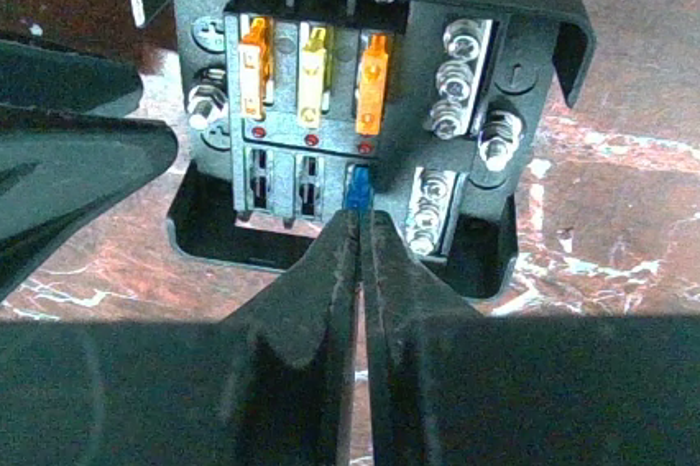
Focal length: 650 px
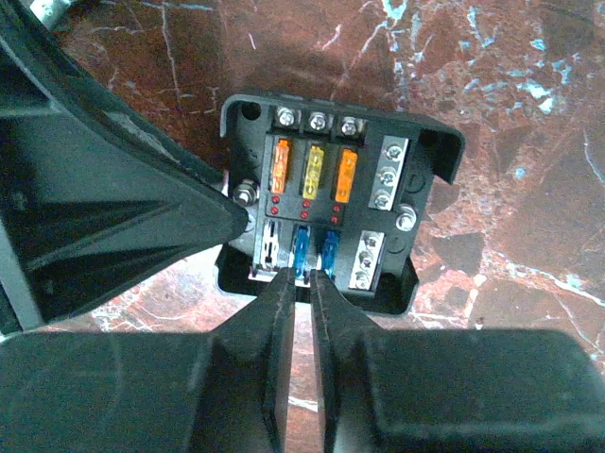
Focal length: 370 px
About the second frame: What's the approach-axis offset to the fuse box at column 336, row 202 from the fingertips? 2.3 cm
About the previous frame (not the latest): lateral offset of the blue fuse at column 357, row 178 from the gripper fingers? Right 0.4 cm
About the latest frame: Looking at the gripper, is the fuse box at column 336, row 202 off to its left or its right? Right
